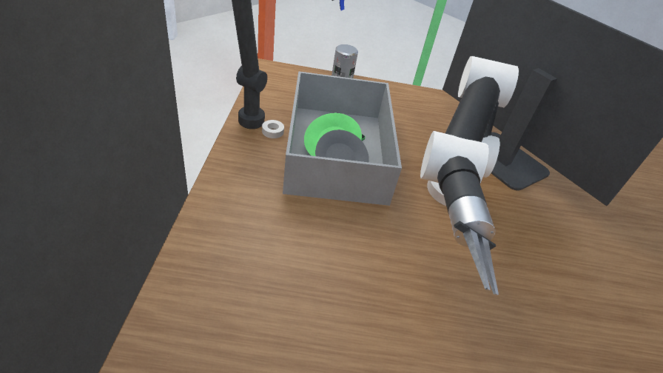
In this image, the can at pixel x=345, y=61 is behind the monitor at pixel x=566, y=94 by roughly three hundred forty-nine millimetres.
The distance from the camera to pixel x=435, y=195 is one thousand seventy-three millimetres.
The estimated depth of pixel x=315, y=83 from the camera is one thousand two hundred forty-three millimetres.
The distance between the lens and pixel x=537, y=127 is one thousand one hundred twenty-four millimetres.
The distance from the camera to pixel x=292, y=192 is one thousand twenty-one millimetres.
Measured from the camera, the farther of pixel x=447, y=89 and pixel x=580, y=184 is pixel x=447, y=89.
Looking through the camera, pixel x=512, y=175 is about one thousand one hundred eighty-three millimetres away.
